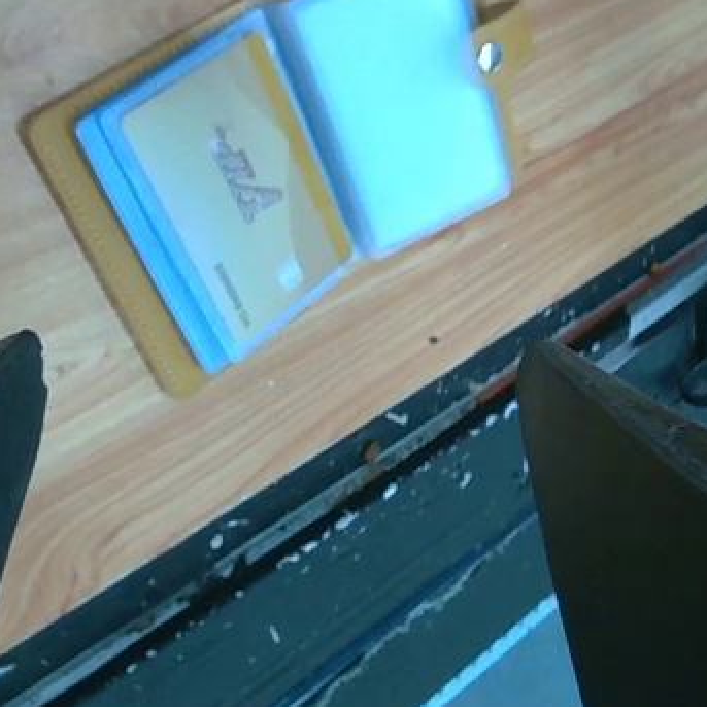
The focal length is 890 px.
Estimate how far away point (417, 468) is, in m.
0.369
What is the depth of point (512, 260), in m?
0.370
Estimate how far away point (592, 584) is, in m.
0.113
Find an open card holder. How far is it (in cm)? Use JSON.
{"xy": [409, 77], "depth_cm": 28.6}
